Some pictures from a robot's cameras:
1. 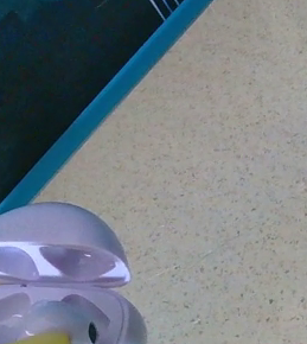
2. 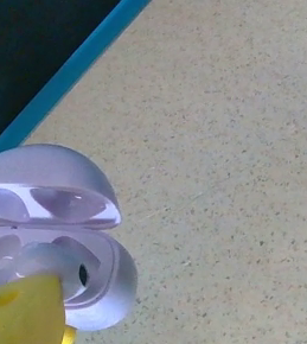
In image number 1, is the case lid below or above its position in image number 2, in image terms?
Below

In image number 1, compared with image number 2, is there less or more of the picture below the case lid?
Less

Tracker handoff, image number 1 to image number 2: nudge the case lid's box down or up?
Up

